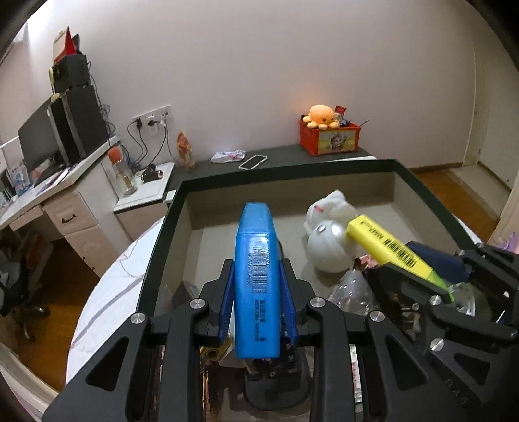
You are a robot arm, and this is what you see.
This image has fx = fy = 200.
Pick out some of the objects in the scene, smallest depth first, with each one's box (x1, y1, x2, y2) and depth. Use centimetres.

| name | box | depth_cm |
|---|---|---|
| clear plastic bottle | [328, 259, 376, 316] | 12.4 |
| white plush toy | [304, 190, 357, 273] | 14.3 |
| clear plastic bottle | [108, 146, 137, 197] | 86.4 |
| orange octopus plush | [302, 105, 339, 130] | 90.8 |
| black plastic device | [141, 170, 163, 183] | 95.2 |
| red storage box | [299, 120, 360, 155] | 97.6 |
| white smartphone | [239, 155, 268, 170] | 104.7 |

